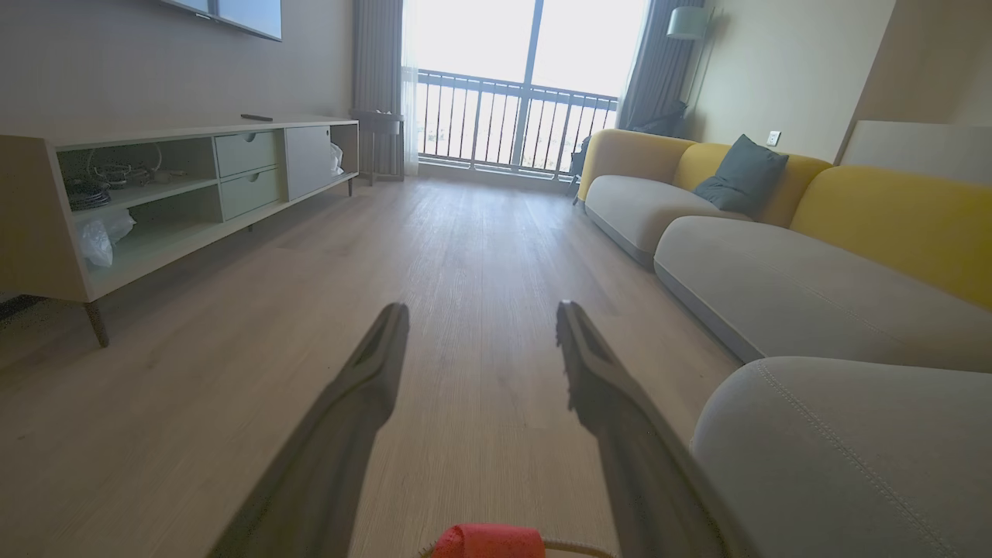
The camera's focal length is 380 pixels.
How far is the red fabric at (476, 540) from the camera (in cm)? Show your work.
Physical size: about 12.9 cm
Opposite edges: (437, 540), (542, 540)
Size in pixels = 542 - 437 = 105 px
Depth = focal length * physical size / size in pixels = 380 * 12.9 / 105 = 46.7 cm
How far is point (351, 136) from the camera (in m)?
2.41
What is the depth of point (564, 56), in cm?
345.3
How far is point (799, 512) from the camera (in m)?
0.45
